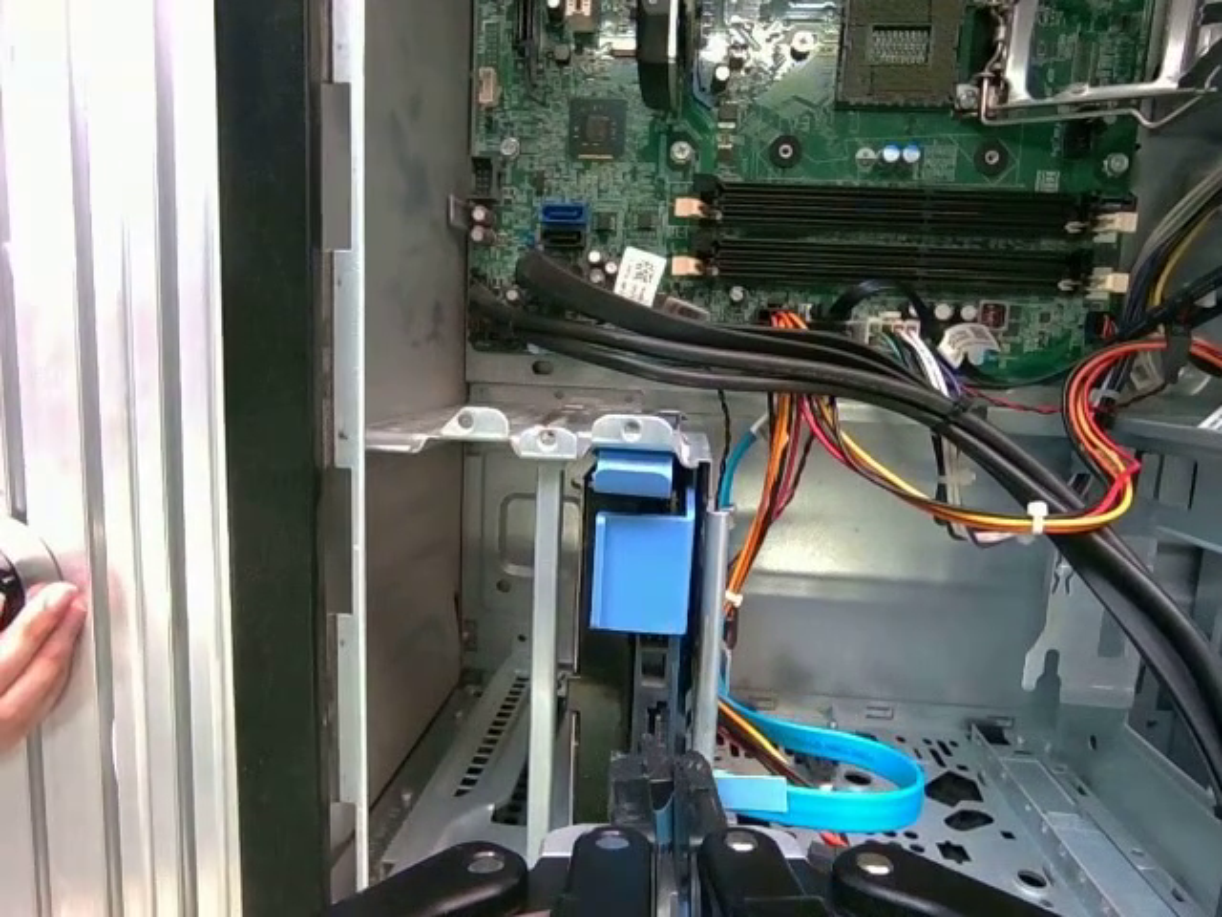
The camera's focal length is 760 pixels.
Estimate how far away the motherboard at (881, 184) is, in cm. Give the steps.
Actual span ≈ 24.4 cm
Edges: (471, 172), (1130, 192)
Span in the image = √((1130 − 471)² + (192 − 172)²) = 659 px
Depth = focal length × actual span ÷ span in the image = 760 × 24.4 ÷ 659 = 28.1 cm
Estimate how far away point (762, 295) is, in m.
0.29
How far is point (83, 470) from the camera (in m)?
0.35
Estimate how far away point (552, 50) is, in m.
0.29
